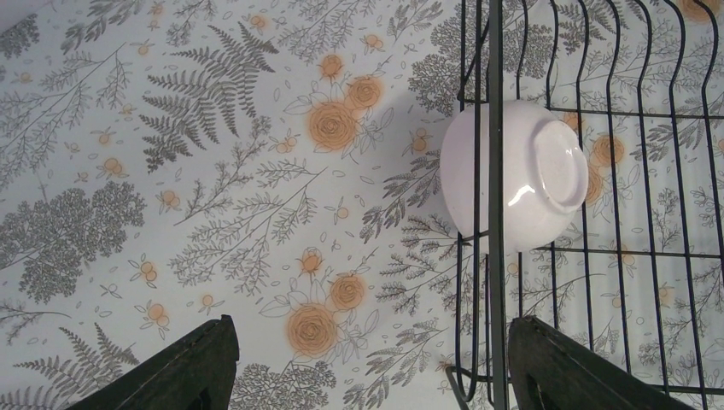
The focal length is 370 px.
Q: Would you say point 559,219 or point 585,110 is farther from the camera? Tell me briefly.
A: Point 585,110, by depth.
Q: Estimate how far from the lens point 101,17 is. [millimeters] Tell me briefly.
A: About 339 millimeters.
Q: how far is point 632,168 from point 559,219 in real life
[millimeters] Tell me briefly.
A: approx 151 millimeters
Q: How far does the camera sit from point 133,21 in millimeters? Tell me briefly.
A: Depth: 339 millimeters.
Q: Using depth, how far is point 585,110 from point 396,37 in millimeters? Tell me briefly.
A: approx 180 millimeters
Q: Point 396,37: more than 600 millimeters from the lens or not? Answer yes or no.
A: No
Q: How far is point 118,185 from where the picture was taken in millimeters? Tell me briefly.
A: 315 millimeters from the camera.
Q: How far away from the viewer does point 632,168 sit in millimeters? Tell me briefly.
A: Somewhere near 320 millimeters.
